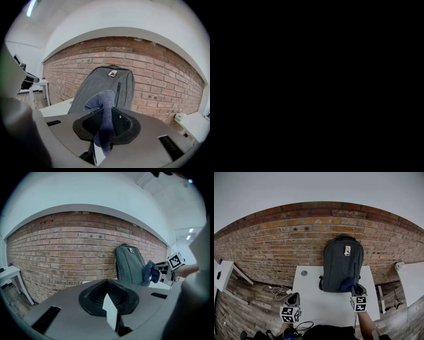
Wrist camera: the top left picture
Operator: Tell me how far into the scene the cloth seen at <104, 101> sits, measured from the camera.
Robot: 103 millimetres
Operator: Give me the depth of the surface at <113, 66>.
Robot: 337 millimetres
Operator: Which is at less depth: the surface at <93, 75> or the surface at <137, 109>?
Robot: the surface at <93, 75>
